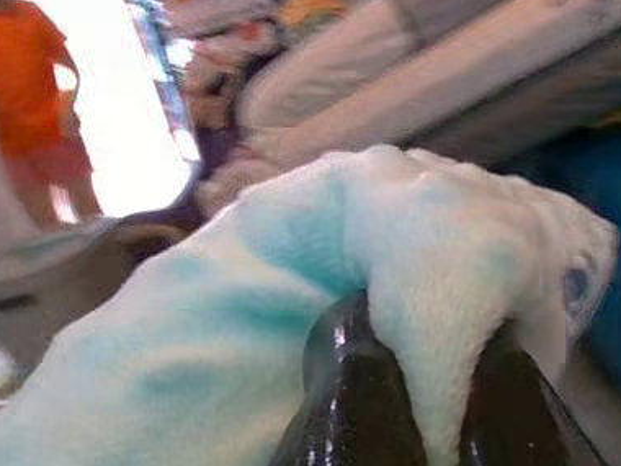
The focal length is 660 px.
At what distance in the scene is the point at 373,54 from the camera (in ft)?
2.827

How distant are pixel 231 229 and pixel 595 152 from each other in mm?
744

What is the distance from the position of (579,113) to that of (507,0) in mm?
156

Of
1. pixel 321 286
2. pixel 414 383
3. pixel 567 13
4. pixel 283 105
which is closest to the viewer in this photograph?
pixel 414 383

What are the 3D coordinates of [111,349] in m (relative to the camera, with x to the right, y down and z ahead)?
(-0.031, 0.019, 0.107)

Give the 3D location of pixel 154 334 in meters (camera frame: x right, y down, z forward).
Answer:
(-0.025, 0.017, 0.109)

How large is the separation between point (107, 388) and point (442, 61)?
77.5 centimetres

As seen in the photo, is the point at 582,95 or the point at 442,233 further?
the point at 582,95

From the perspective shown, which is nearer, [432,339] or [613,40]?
[432,339]

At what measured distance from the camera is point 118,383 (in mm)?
100

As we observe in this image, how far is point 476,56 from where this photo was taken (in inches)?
31.08

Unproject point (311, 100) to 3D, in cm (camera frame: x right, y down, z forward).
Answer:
(0.2, -17.8, 92.2)

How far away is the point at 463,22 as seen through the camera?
2.630ft

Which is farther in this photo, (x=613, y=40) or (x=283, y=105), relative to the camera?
(x=283, y=105)

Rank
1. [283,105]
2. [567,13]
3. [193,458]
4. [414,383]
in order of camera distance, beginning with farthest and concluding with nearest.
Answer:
[283,105], [567,13], [193,458], [414,383]

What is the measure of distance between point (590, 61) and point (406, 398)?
0.783 meters

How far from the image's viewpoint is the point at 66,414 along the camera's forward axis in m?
0.098

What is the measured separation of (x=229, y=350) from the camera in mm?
106

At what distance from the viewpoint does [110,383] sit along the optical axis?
10.0 centimetres

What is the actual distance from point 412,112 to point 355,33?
0.414ft

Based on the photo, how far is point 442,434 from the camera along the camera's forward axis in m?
0.064

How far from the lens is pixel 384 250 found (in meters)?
0.090

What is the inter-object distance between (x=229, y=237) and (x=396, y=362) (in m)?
0.064
